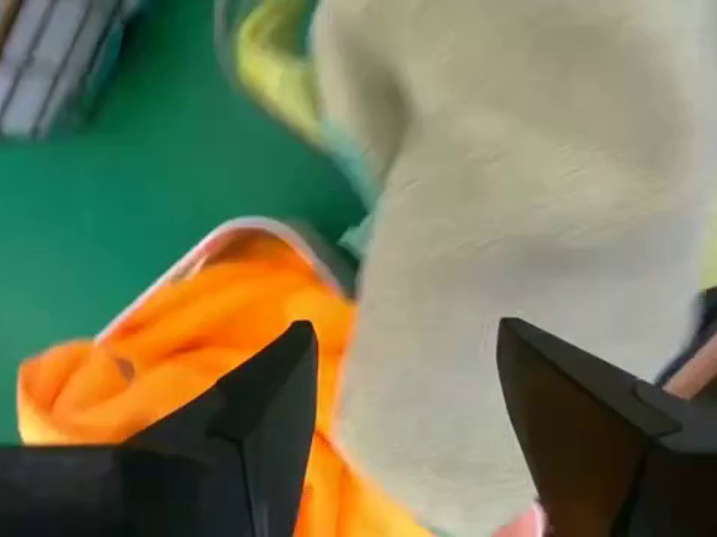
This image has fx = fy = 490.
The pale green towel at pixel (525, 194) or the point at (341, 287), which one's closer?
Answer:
The pale green towel at pixel (525, 194), I think.
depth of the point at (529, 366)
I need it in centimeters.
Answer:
Looks like 8.7 centimeters.
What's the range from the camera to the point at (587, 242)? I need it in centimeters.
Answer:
It's roughly 15.5 centimeters from the lens.
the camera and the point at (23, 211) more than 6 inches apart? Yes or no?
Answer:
yes
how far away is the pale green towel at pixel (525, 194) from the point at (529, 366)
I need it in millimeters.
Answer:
Straight line: 79 millimeters.
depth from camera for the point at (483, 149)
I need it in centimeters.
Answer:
The point at (483, 149) sits about 15.1 centimeters away.
